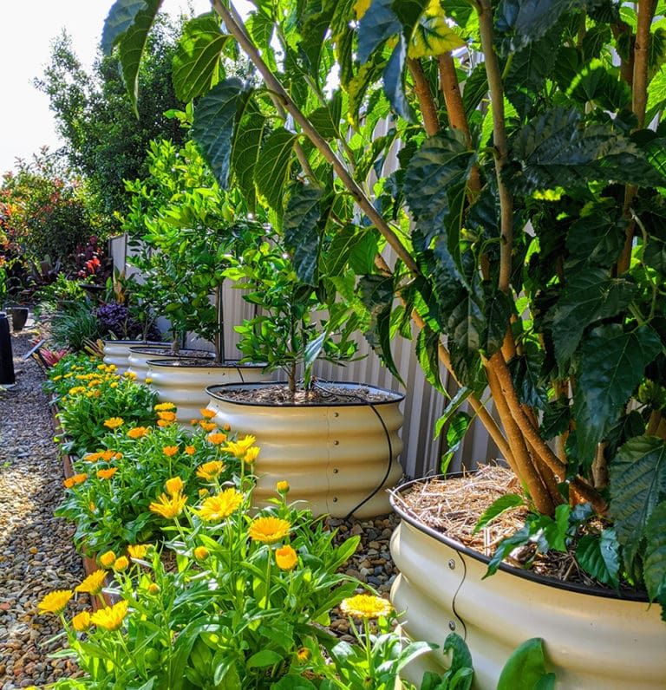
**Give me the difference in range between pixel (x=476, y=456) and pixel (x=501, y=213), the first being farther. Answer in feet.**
6.7

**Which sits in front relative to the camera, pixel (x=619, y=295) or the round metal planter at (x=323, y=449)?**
pixel (x=619, y=295)

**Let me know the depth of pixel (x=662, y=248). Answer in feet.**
5.5

